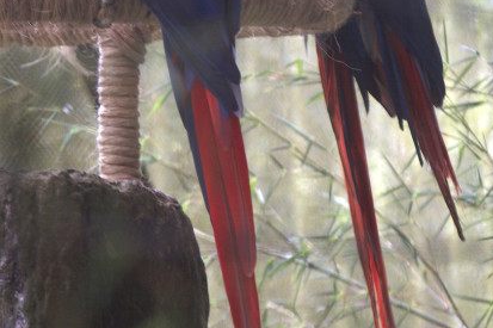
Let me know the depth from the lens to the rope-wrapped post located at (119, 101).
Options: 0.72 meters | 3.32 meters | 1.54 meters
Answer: 1.54 meters
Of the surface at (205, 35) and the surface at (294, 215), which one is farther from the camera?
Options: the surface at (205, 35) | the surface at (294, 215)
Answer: the surface at (294, 215)
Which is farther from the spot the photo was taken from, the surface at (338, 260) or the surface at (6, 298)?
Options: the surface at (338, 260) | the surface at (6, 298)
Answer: the surface at (338, 260)
